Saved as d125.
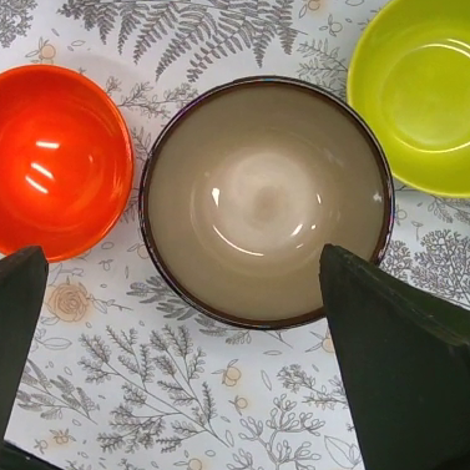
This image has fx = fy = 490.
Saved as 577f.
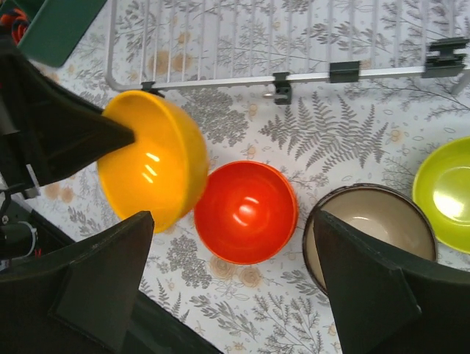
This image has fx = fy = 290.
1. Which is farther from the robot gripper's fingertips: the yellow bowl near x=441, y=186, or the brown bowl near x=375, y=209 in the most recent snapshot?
the yellow bowl
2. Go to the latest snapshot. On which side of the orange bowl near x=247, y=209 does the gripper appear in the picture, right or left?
left
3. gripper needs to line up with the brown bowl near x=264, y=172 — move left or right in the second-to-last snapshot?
right
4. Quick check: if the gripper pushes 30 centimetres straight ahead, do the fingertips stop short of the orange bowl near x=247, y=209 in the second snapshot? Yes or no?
no
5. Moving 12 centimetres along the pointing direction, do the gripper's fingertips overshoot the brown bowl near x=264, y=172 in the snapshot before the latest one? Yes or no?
yes
